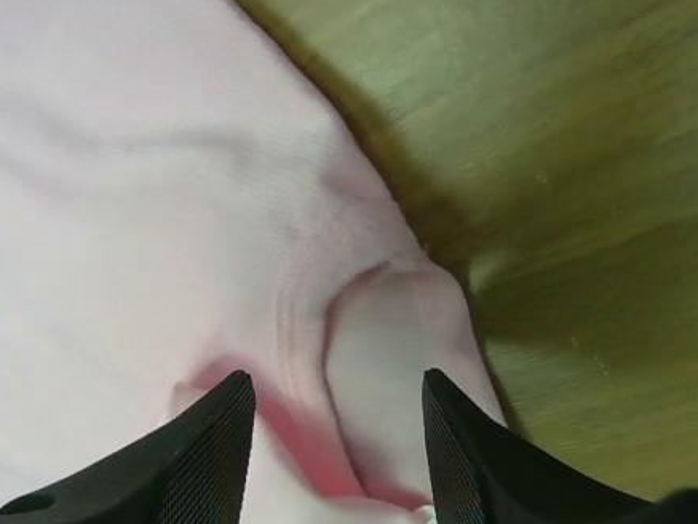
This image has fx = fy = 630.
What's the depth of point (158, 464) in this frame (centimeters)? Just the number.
9.0
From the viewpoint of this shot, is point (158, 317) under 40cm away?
yes
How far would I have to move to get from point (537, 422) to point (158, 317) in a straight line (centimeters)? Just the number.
11.9
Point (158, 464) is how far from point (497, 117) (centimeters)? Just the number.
9.1
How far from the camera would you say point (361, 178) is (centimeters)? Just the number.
14.9
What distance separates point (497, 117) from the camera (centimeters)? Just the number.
13.0
